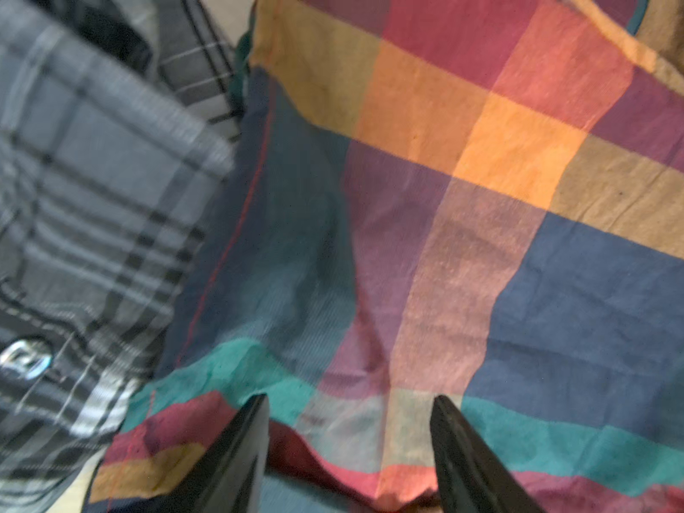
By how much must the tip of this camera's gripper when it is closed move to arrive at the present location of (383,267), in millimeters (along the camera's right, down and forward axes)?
(19, -43, 44)

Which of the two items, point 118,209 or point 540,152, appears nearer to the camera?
point 118,209

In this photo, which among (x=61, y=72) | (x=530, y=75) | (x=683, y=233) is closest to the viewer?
(x=61, y=72)

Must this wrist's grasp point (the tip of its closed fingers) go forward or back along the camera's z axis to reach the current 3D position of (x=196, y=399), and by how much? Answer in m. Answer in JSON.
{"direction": "forward", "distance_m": 0.030}

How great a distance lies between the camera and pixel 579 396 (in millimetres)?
168

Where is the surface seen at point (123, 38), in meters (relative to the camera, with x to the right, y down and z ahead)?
(-0.055, -0.051, 0.072)

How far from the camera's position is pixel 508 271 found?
0.149 metres

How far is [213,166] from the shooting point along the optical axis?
3.10 inches

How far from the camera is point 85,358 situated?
0.103 m

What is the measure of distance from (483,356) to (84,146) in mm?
184

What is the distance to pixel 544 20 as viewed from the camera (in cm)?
10.8

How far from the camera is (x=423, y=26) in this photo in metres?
0.106

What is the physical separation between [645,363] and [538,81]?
0.171m

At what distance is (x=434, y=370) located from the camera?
0.519 ft

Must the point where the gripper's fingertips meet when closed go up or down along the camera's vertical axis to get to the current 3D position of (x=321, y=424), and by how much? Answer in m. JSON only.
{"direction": "down", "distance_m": 0.026}

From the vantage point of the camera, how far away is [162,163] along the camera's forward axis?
0.074m

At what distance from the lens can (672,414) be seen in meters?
0.181

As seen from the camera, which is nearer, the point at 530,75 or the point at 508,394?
the point at 530,75

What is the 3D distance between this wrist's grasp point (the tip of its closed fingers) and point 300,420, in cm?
5.1

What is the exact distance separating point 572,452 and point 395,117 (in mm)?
213

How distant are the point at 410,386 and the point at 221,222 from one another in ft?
0.419

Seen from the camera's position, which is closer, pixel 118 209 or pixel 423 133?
pixel 118 209

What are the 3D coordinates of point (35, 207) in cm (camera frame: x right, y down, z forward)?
(-8.0, -1.2, 7.6)

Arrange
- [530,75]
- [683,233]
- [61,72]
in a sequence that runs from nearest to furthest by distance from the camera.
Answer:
[61,72] < [530,75] < [683,233]

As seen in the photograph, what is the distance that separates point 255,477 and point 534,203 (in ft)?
0.504

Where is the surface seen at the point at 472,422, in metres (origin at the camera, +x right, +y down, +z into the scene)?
(0.074, 0.088, 0.163)
